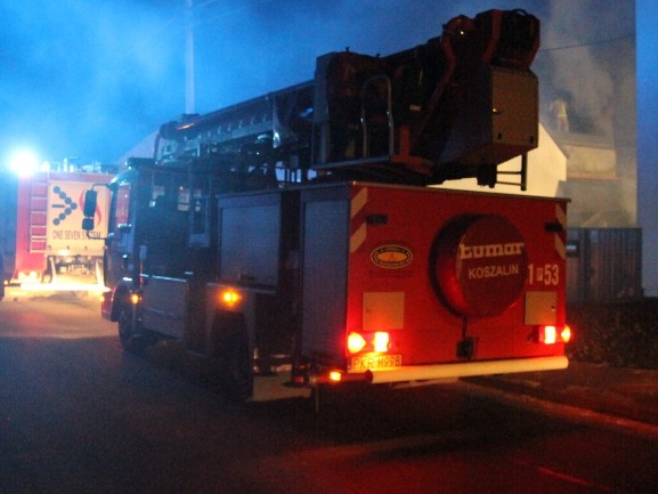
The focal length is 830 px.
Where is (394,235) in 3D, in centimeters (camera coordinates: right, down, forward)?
(56, -10, 728)

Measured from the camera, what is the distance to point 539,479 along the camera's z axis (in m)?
6.46

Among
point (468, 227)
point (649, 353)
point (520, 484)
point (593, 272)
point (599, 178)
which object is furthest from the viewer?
point (599, 178)

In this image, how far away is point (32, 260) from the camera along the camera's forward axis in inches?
748

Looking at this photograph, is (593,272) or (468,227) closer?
(468,227)

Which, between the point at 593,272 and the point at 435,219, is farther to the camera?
the point at 593,272

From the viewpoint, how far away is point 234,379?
908 cm

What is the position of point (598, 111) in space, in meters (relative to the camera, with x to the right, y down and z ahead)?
(11.63, -5.89, 36.69)

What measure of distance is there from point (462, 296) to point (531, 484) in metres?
1.79

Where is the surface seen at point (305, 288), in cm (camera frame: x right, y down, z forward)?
(-22, 38, 763)

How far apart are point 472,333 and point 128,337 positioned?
651 cm

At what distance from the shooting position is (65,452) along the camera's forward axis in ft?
22.3

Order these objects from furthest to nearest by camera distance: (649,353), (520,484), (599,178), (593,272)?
(599,178), (593,272), (649,353), (520,484)

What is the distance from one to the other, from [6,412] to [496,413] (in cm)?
510

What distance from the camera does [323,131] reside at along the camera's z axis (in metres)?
8.37

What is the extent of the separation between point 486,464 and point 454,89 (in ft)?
10.9

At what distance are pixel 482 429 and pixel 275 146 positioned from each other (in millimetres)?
4308

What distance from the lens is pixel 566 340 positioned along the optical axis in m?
8.55

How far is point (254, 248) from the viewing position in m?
8.71

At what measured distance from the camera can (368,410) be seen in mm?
9088

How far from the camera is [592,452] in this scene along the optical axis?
24.0 ft

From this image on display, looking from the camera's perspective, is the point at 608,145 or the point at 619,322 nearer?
the point at 619,322

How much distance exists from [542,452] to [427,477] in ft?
4.53
